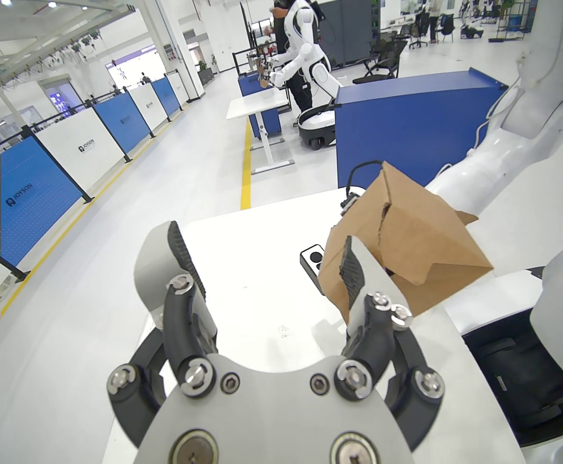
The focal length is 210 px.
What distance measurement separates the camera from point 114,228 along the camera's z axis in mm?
2248

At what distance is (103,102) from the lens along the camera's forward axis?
3405 mm

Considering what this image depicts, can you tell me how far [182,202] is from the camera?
228.0 centimetres

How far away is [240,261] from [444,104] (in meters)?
0.932

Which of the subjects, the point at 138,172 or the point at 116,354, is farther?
the point at 138,172

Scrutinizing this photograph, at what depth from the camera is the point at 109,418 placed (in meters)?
0.966

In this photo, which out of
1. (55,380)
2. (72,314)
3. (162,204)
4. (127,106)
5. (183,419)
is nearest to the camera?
(183,419)

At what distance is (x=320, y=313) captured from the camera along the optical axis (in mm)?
395

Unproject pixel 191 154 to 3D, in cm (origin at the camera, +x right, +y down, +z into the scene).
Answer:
(-129.9, -130.5, 326.5)

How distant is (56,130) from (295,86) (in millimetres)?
3180

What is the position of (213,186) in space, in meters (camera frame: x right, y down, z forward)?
(-0.698, -0.591, 2.395)

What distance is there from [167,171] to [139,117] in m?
2.333

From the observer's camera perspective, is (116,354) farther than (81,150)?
No

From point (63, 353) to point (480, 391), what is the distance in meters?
2.044

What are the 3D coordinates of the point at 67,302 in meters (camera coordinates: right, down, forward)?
(-1.682, 0.526, 1.604)

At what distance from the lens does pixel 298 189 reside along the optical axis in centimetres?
193.6

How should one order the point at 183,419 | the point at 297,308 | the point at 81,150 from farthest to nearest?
the point at 81,150
the point at 297,308
the point at 183,419

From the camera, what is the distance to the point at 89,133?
309.8 centimetres

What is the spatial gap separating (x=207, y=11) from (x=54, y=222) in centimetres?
640.7

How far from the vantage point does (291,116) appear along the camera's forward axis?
3405mm

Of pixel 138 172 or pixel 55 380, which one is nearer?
pixel 55 380

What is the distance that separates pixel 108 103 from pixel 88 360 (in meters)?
4.281

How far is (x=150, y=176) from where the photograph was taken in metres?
3.047
